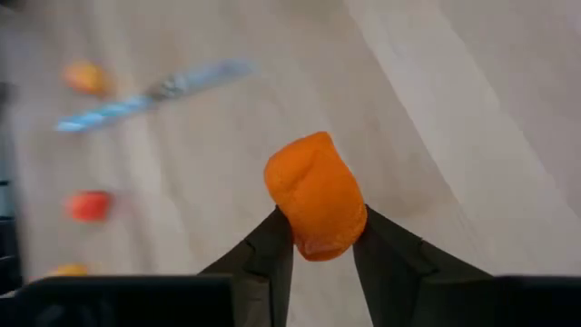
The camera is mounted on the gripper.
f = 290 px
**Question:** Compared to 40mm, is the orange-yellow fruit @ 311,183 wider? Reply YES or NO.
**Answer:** NO

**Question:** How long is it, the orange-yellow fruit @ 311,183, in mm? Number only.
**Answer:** 37

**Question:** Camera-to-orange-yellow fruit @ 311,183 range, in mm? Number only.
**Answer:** 86

